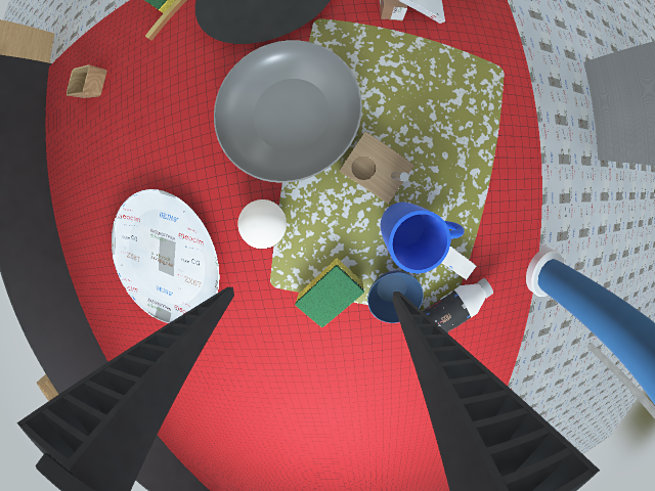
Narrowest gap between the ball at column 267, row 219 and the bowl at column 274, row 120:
3 cm
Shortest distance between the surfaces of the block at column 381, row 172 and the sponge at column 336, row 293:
11 cm
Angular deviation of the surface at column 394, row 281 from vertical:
90°
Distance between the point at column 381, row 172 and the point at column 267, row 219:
16 cm
